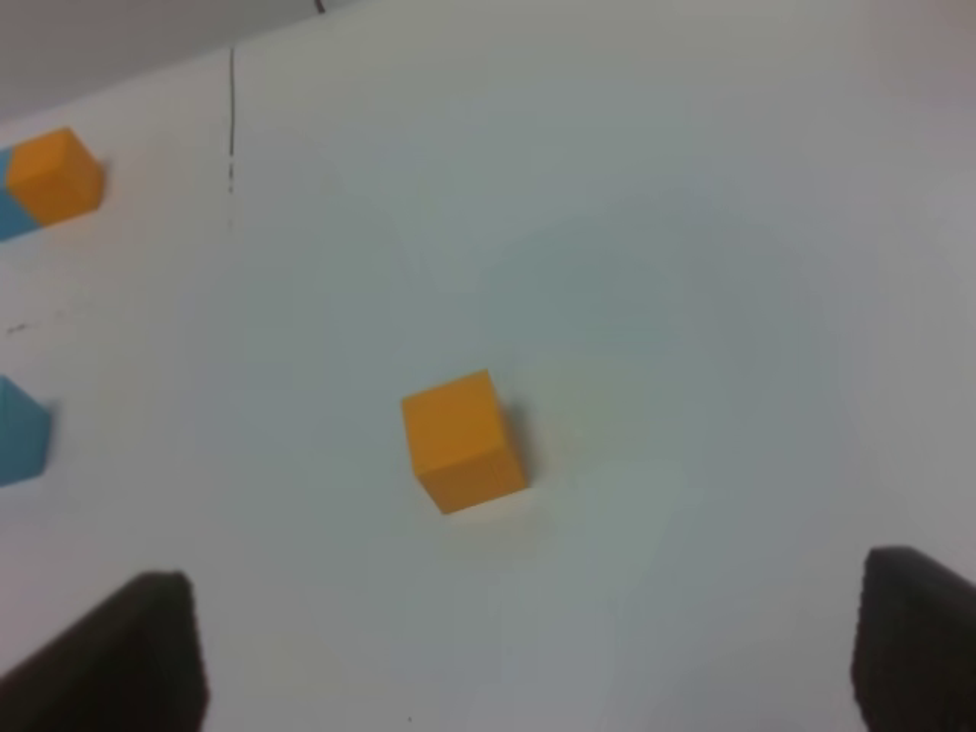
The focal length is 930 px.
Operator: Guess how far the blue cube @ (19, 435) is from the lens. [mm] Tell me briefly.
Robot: Depth: 467 mm.
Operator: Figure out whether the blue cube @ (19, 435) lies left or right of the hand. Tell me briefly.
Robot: Left!
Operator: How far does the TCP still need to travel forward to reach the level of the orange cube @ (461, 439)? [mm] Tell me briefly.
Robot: The orange cube @ (461, 439): 240 mm.
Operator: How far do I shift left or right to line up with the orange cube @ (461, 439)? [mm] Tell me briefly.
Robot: 7 mm left, approximately.
